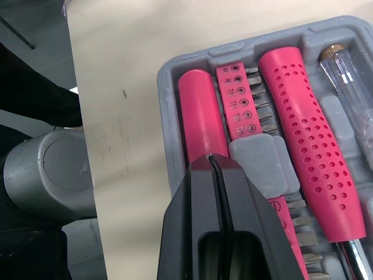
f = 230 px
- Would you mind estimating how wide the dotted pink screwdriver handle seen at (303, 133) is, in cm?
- Approximately 2.2 cm.
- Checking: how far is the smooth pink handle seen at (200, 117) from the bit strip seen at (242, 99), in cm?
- That's roughly 2.7 cm.
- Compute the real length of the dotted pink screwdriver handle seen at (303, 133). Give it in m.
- Around 0.100 m, longest side.
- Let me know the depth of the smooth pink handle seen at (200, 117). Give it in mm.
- 117 mm or so.
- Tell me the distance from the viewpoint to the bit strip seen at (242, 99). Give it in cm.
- It's 12.4 cm away.
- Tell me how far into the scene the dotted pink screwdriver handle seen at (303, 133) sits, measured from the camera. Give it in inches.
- It's roughly 4.4 in from the lens.
